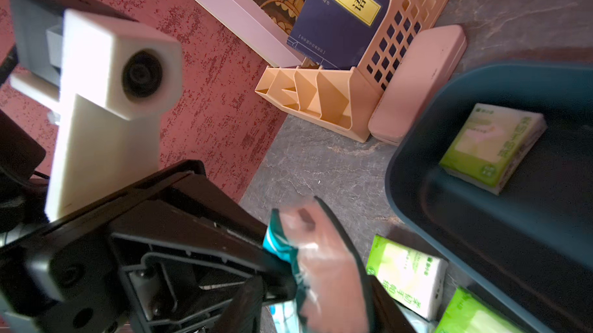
**Question:** How far left or right of the fingertips is the slim pink case at (418,82)?
**Answer:** Maybe 5.8 in to the right.

**Question:** What's the remaining forward stroke to the slim pink case at (418,82)?
**Answer:** 9.8 in from the fingertips.

**Question:** In the gripper's frame of reference, is the slim pink case at (418,82) up or down from the jaws' axis, and how much?
**Answer:** A correction of 1.9 in up.

